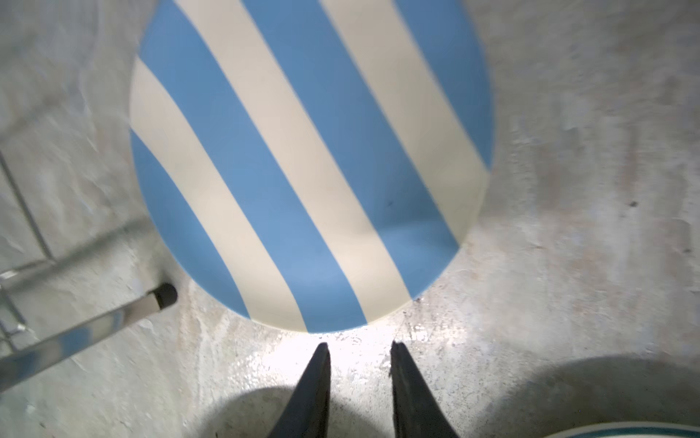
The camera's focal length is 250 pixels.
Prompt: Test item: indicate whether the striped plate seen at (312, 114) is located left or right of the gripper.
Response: With respect to the fingers, the striped plate seen at (312, 114) is located on the left.

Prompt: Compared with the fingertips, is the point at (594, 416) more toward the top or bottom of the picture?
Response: The point at (594, 416) is nearer the bottom of the picture than the fingertips.

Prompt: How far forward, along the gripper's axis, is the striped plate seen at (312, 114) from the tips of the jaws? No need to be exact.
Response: The axial distance from the jaws to the striped plate seen at (312, 114) is 0.09 m.

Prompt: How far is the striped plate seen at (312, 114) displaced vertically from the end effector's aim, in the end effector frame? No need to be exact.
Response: The TCP, moving up or down in the tool frame to center on the striped plate seen at (312, 114), needs to go 0.07 m up.

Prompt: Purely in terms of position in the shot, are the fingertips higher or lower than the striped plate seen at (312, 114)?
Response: The fingertips are lower in the shot.

